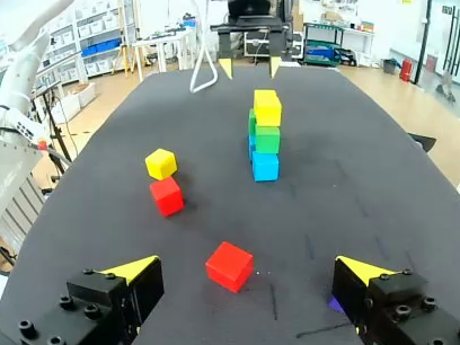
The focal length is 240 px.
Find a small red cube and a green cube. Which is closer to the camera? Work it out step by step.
Small red cube: pixel (165, 191), depth ≈ 25.4 cm
Green cube: pixel (267, 136), depth ≈ 29.5 cm
Comparison: 25.4 < 29.5
Answer: small red cube
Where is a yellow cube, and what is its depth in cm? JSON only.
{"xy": [162, 161], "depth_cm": 29.8}
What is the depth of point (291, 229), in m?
0.255
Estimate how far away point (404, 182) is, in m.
0.315
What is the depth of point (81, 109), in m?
2.588
